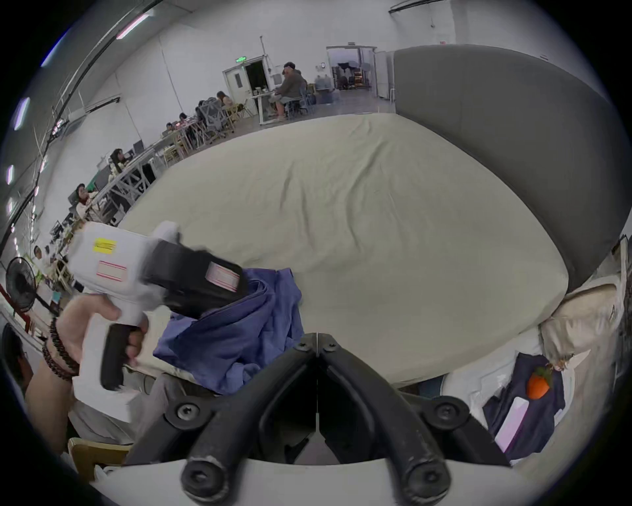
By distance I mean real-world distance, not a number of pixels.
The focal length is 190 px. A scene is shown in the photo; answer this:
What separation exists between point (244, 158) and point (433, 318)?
0.924 meters

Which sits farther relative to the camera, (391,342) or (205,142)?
(205,142)

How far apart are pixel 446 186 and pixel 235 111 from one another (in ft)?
20.244

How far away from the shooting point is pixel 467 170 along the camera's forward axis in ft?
1.529

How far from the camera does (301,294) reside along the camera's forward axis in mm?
295

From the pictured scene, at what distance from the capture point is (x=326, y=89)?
416.1cm

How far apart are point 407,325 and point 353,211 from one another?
263mm

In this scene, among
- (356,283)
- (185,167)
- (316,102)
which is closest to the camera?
(356,283)

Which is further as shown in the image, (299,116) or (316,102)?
(316,102)

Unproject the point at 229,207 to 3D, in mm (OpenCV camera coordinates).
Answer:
(-254, -134, 505)

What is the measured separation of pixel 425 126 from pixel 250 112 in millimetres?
6551

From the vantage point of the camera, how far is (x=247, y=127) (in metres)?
3.853

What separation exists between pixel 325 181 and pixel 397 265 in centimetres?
31.8

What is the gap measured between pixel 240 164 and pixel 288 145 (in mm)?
234

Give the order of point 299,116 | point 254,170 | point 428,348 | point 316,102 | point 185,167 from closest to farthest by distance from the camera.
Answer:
point 428,348 < point 254,170 < point 185,167 < point 299,116 < point 316,102

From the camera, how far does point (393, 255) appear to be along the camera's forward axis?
0.317m

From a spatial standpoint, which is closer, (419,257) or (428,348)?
(428,348)

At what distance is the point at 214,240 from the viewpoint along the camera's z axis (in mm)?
421

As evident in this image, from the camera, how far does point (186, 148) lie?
12.298 feet

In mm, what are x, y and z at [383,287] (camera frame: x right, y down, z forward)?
(108, 55, 283)

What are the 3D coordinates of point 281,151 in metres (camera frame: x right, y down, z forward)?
(-0.148, -0.441, 0.729)

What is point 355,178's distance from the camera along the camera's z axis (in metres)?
0.491

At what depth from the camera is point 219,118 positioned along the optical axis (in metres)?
3.188
